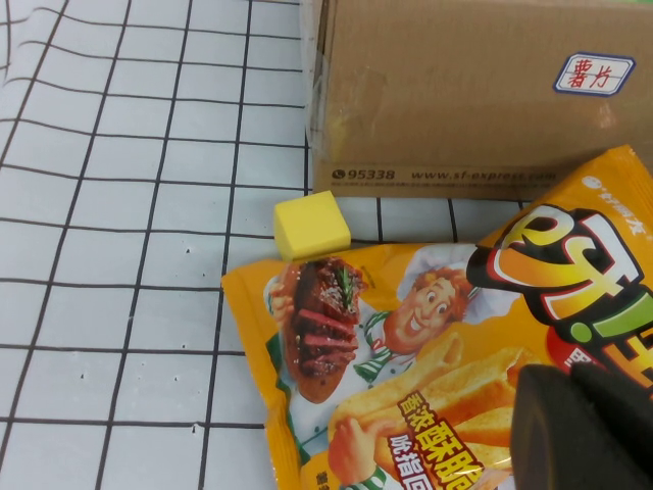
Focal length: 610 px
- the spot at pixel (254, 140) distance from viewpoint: 44.6 centimeters.
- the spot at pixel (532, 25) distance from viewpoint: 30.0 centimeters.
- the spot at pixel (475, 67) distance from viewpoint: 32.0 centimeters.
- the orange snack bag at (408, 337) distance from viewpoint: 28.4 centimeters.
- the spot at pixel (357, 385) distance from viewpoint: 27.2 centimeters.
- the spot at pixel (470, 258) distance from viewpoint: 29.1 centimeters.
